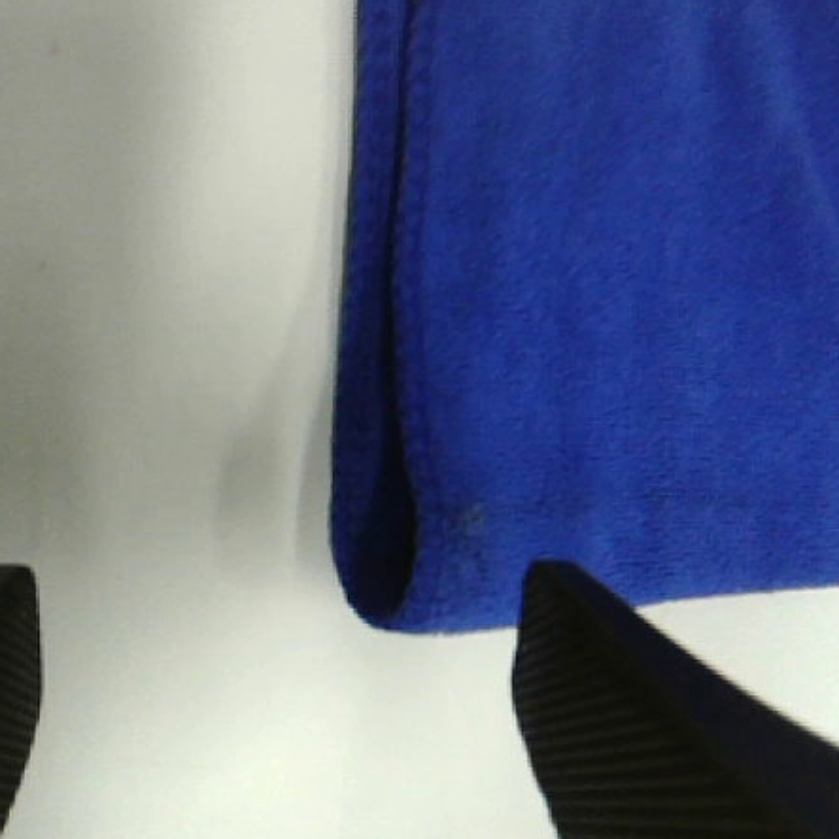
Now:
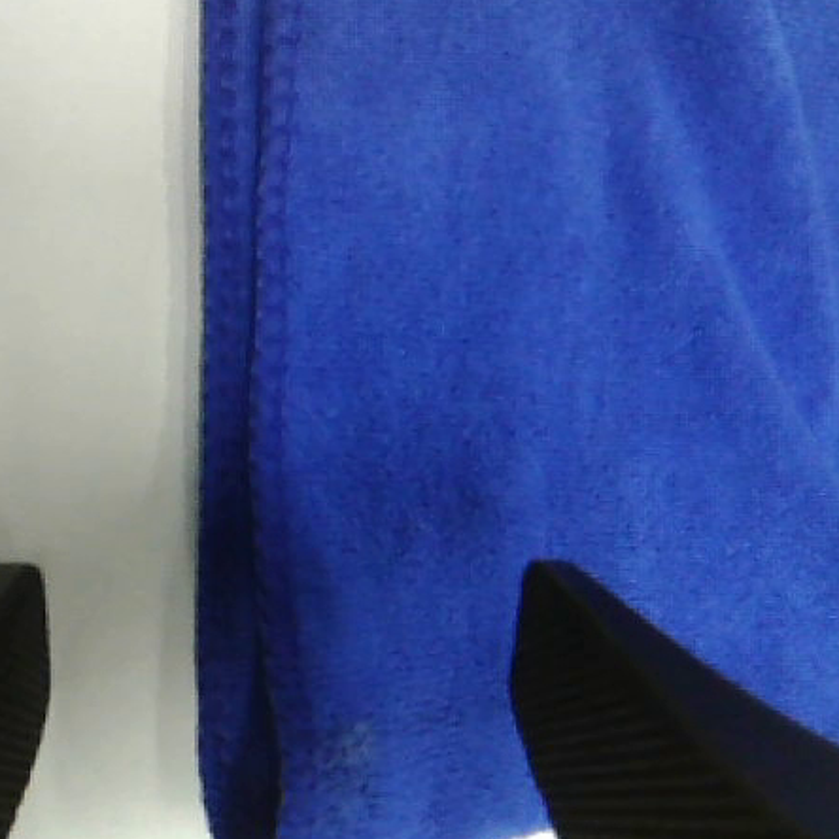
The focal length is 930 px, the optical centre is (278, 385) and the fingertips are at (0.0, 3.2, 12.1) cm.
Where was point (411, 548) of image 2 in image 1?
[516, 369]
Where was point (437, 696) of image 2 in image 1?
[532, 492]
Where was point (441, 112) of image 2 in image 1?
out of view
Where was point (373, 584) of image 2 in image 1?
[485, 397]
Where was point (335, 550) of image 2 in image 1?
[457, 366]
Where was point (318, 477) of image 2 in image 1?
[446, 302]
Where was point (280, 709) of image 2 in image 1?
[417, 484]
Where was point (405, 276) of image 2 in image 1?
[527, 132]
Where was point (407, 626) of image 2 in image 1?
[510, 433]
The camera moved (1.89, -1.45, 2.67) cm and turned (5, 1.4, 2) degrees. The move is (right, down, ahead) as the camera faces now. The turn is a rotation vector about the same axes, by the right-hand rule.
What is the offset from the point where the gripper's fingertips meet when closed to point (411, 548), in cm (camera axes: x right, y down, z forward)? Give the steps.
In image 1: (516, 369)
Lens distortion: small
Corrected for the turn = (516, 369) rotated by (-5, -1.4, -2) degrees = (493, 442)
Disparity in y = 442 − 548 = -106 px
Pixels from centre = 442 − 385 = 57 px
Depth = (focal length × move down − pixels from centre × move ahead) ÷ disparity = (930 × (-1.45) − 57 × 2.67) ÷ (-106) = (-1348.5 − 152.19) ÷ (-106) = -1500.69 ÷ (-106) = 14.2 cm
Right of the camera = (x − centre x) × depth ÷ focal length = (411 − 278) × 14.2 ÷ 930 = 2.0 cm
Down from the camera = (y − centre y) × depth ÷ focal length = (548 − 385) × 14.2 ÷ 930 = 2.5 cm
From the fingertips = (right, down, depth) − fingertips = (2.0, 2.5, 14.2) − (0.0, 3.2, 12.1) = (2.0, -0.7, 2.1) cm
Would closing now pinch that exact spot? no
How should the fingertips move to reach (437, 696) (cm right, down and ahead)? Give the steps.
In image 1: (532, 492)
Lens distortion: small
Corrected for the turn = (532, 492) rotated by (-5, -1.4, -2) degrees = (516, 566)
Disparity in y = 566 − 696 = -130 px
Pixels from centre = 566 − 385 = 181 px
Depth = (focal length × move down − pixels from centre × move ahead) ÷ disparity = (930 × (-1.45) − 181 × 2.67) ÷ (-130) = (-1348.5 − 483.27) ÷ (-130) = -1831.77 ÷ (-130) = 14.1 cm
Right of the camera = (x − centre x) × depth ÷ focal length = (437 − 278) × 14.1 ÷ 930 = 2.4 cm
Down from the camera = (y − centre y) × depth ÷ focal length = (696 − 385) × 14.1 ÷ 930 = 4.7 cm
From the fingertips = (right, down, depth) − fingertips = (2.4, 4.7, 14.1) − (0.0, 3.2, 12.1) = (2.4, 1.5, 2.0) cm
Would closing now pinch that exact spot? no
